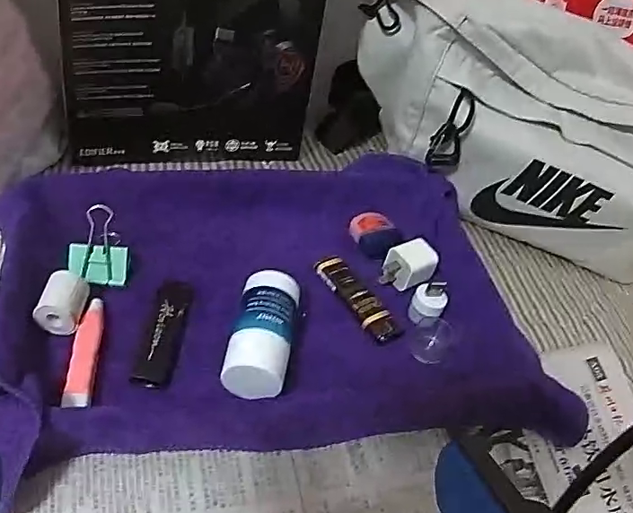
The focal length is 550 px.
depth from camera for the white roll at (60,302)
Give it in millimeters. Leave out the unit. 306
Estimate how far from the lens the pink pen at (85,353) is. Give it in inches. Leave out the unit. 11.9
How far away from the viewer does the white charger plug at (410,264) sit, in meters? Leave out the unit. 0.391
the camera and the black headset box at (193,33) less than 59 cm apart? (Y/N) Y
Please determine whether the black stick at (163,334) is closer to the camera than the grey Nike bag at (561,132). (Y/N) Y
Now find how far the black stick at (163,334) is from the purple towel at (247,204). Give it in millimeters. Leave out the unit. 140
